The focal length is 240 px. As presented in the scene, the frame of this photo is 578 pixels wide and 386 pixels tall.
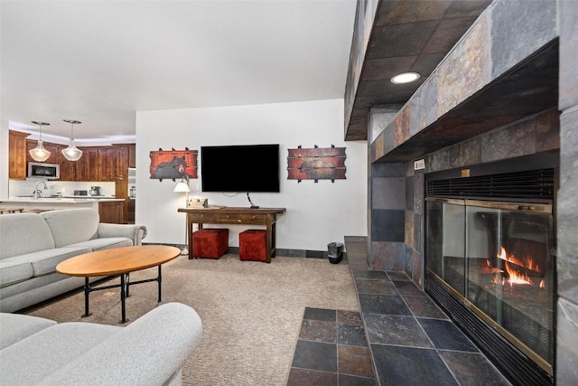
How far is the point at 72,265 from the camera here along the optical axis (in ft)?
6.57

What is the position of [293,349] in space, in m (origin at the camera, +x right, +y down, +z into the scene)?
(0.03, 1.06, 1.65)

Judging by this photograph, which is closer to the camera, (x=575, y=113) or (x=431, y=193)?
(x=575, y=113)

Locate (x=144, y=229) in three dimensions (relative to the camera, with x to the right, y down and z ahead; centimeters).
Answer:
(-201, 50, 340)

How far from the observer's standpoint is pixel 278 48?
2447mm

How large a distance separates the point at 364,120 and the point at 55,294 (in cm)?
360

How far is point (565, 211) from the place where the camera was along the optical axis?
0.37m

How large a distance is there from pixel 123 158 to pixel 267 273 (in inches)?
226

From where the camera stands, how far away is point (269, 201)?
13.4 feet

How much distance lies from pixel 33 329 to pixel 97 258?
1074 millimetres

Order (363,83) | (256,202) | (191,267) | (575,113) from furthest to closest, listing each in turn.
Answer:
1. (256,202)
2. (191,267)
3. (363,83)
4. (575,113)

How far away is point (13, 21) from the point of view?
2.05 metres

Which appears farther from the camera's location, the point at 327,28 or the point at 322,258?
the point at 322,258

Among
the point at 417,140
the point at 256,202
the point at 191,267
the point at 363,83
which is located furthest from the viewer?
the point at 256,202

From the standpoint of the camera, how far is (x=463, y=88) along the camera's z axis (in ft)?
2.19

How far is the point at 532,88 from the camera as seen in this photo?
23.5 inches

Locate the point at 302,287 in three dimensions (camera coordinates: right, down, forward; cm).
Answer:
(15, 104, 271)

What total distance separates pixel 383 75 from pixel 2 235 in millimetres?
3662

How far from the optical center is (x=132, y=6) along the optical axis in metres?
1.89

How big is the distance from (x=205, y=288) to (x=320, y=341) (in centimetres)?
147

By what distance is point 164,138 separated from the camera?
444 centimetres

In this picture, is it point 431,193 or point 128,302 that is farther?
point 128,302

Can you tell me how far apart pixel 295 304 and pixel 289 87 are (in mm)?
2731
